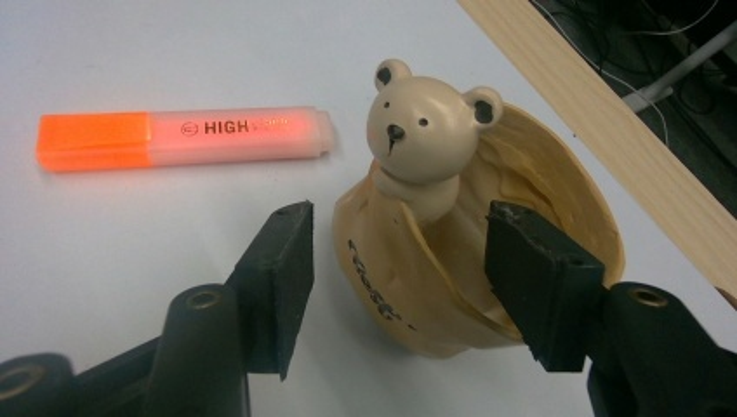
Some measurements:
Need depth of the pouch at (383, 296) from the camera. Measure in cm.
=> Close to 12.8 cm.
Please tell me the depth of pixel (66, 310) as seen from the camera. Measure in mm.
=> Roughly 139 mm from the viewpoint.
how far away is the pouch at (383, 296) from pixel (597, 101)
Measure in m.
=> Straight line: 0.259 m.
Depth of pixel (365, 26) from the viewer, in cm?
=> Approximately 23.6 cm.
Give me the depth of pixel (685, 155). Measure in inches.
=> The camera is 50.0 in from pixel (685, 155).
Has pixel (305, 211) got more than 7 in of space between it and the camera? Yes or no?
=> no
